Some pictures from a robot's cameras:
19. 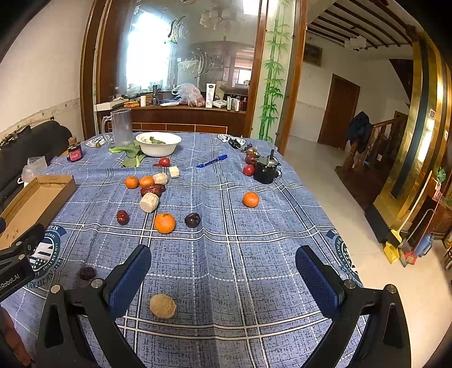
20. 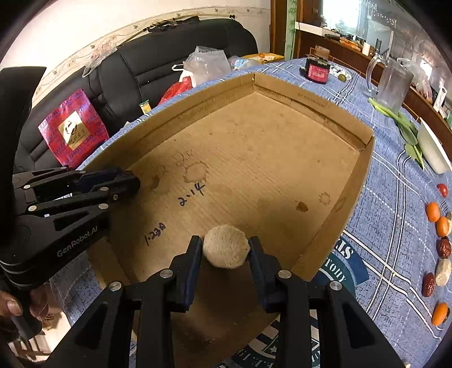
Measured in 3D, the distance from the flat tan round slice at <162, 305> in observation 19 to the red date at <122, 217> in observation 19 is 18.2 cm.
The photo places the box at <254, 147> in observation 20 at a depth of 18.2 cm.
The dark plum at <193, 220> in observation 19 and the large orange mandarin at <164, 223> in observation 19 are 4.8 cm apart.
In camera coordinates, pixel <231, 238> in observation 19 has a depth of 28.7 cm.
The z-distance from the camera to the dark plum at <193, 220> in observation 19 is 29.0 cm.
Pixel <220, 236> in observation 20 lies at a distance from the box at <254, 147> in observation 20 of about 11.2 cm.
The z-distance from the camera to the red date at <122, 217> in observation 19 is 27.4 cm.
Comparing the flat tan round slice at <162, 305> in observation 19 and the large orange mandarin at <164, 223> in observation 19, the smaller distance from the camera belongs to the flat tan round slice.
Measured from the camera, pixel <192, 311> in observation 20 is 10.7 cm away.
